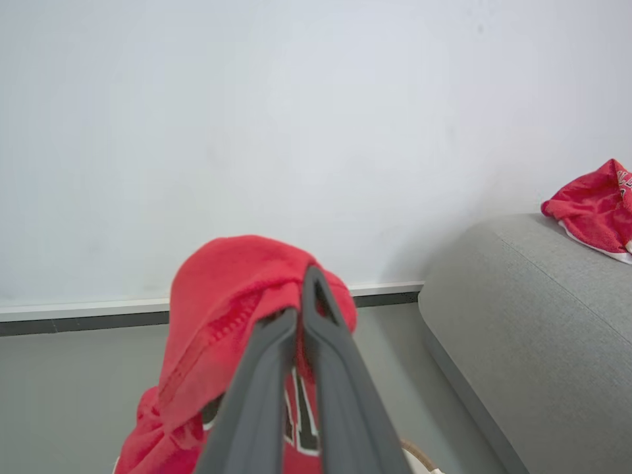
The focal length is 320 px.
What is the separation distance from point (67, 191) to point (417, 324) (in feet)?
2.490

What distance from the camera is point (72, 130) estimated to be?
42.1 cm

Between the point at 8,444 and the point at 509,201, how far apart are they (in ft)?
3.388

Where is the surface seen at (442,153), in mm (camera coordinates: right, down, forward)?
(237, -158, 630)

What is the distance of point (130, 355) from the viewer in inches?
22.59

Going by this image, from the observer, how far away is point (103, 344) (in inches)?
22.84

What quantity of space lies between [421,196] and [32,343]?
81.1cm

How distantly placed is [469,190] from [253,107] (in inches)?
18.87

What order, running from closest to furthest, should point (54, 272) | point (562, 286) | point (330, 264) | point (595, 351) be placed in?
1. point (595, 351)
2. point (562, 286)
3. point (54, 272)
4. point (330, 264)

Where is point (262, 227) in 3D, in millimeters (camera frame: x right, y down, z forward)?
(-101, -18, 598)

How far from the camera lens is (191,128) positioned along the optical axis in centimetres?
47.0

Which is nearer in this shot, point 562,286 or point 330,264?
point 562,286

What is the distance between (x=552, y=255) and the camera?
485 mm

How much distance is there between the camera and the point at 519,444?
1.500ft

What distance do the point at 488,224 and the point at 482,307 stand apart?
0.148 meters

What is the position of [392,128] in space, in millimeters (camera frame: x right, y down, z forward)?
(129, -186, 569)

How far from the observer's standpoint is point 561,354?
1.358ft

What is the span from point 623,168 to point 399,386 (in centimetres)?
51.3

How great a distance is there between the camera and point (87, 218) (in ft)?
1.611

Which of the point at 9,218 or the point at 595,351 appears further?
the point at 9,218

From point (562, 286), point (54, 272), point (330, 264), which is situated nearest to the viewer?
point (562, 286)

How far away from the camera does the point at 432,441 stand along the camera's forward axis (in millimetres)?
552

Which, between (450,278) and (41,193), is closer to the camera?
(41,193)
